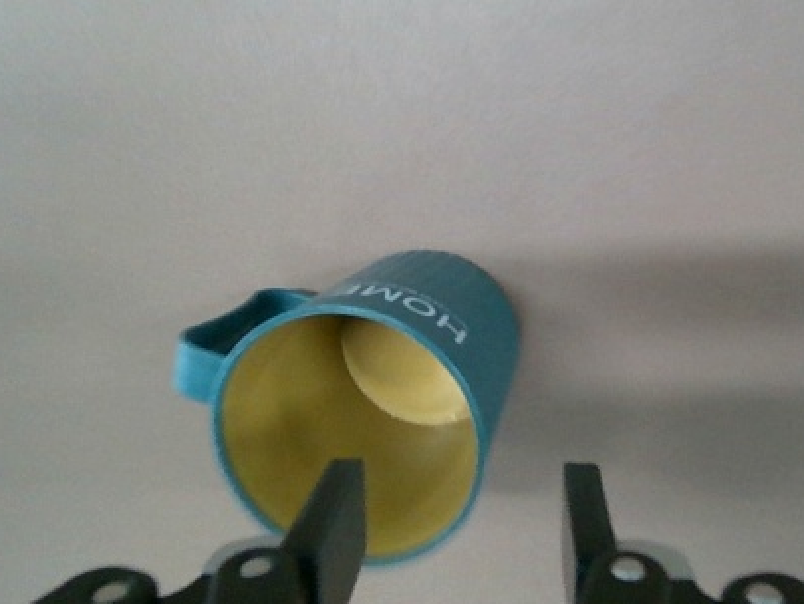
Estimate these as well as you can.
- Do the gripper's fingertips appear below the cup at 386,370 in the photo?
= yes
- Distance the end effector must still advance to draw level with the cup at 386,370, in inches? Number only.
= 5.5
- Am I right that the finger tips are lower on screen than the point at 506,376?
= yes
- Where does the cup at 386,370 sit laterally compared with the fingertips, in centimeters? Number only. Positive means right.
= -4.0
